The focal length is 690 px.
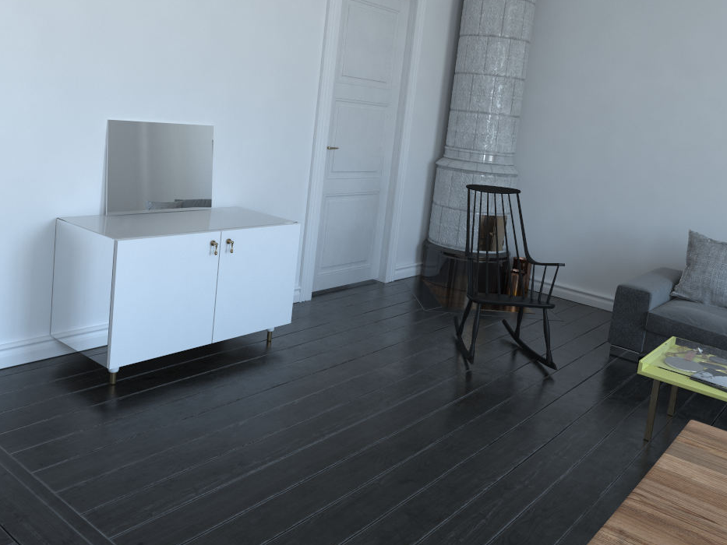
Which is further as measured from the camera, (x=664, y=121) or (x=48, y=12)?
(x=664, y=121)

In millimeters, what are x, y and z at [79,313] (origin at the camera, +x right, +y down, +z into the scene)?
(-1377, 196, 3369)

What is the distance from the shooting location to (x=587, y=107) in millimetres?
5642

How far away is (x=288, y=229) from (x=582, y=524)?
7.03ft

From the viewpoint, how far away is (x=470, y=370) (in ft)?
13.4

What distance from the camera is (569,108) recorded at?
5.74 metres

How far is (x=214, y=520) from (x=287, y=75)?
9.52 feet

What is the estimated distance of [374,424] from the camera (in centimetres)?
329

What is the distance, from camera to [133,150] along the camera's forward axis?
144 inches

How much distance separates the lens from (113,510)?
96.3 inches

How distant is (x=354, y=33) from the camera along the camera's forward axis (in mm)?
4909

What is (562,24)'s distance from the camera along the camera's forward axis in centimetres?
566

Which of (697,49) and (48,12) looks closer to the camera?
(48,12)

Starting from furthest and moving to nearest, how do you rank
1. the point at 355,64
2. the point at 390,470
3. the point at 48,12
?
the point at 355,64 > the point at 48,12 > the point at 390,470

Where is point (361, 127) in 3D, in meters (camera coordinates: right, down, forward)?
(-0.01, -1.12, 5.23)

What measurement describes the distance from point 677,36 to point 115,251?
4.43 meters

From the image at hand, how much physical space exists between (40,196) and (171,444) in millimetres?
1405

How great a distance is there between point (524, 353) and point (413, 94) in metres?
2.31

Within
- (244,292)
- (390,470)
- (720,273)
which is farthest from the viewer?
(720,273)

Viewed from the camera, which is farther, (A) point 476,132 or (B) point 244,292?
(A) point 476,132

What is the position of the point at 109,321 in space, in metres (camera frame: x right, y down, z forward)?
(-1.18, 0.23, 3.22)

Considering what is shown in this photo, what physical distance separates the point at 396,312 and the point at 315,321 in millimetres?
682

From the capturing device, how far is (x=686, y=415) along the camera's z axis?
3.81 m
